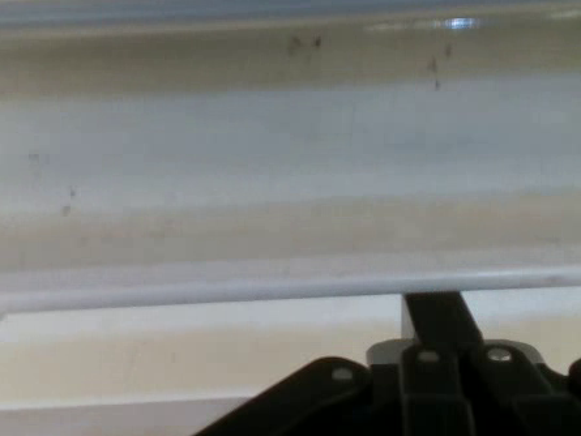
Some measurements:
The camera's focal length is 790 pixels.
Q1. How far back from the lens is point (140, 394)? Answer in mm. Roughly is fine. Tell me briefly.
A1. 373mm.

Q2. How far from the camera would you say point (48, 355) is? Answer in mm. Roughly is fine. Tell me briefly.
A2. 378mm or so.

Q3. Is point (273, 159) less than 640mm from the camera?
A3. Yes

Q4. How far does the camera sit from point (200, 38)? Answer in mm. Roughly is fine. Answer in a sentence.
A4. I'd estimate 413mm.

Q5. Which of point (387, 388) or point (426, 99) is the shorter distance from the camera? Answer in a sentence.
A5. Pretty sure it's point (387, 388).

Q6. What distance separates point (200, 38) from point (48, 355)? Answer in mm. Roughly is fine. Tell me briefly.
A6. Somewhere around 177mm.

Q7. What's the z-distance of point (507, 114) from the camera? Answer in mm. Roughly is fine. Answer in a sentence.
A7. It's 401mm away.

Q8. Checking: how far is point (387, 388) from point (507, 114)? Answer in mm. Roughly is fine. Answer in a sentence.
A8. That's roughly 294mm.

